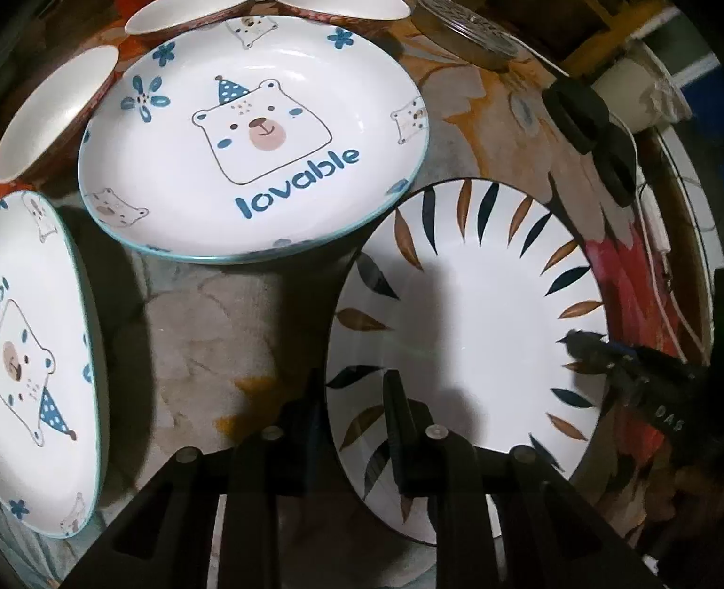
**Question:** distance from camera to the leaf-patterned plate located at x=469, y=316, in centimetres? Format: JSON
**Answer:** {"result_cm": 15.3}

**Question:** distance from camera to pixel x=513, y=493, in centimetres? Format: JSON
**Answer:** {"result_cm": 5.4}

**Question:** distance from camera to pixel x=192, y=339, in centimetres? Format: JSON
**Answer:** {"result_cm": 11.6}

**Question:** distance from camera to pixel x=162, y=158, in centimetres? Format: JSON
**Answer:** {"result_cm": 11.7}

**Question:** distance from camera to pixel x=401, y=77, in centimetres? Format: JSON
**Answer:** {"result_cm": 13.6}

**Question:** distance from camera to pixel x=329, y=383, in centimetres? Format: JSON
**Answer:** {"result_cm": 10.0}

